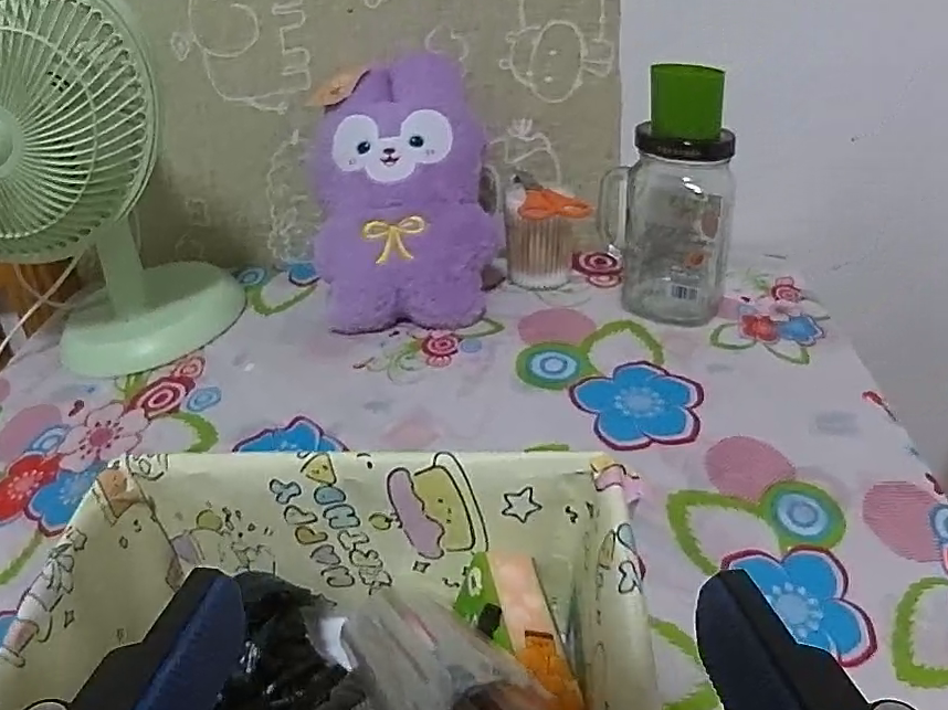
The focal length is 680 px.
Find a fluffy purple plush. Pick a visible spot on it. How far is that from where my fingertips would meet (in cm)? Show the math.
Where the fingertips would meet: at (473, 585), depth ~ 12.9 cm
Fluffy purple plush: at (402, 246), depth ~ 47.3 cm
Ahead = object depth - fingertip depth = 47.3 - 12.9 = 34.4 cm
Right of the fingertips ~ -4.7 cm
Down from the fingertips ~ -14.3 cm
Total distance = sqrt(ahead**2 + right**2 + down**2) = sqrt(34.4**2 + (-4.7)**2 + (-14.3)**2) = 37.5 cm
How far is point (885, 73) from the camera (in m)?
0.49
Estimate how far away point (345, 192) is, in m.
0.48
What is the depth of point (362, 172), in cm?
47.4
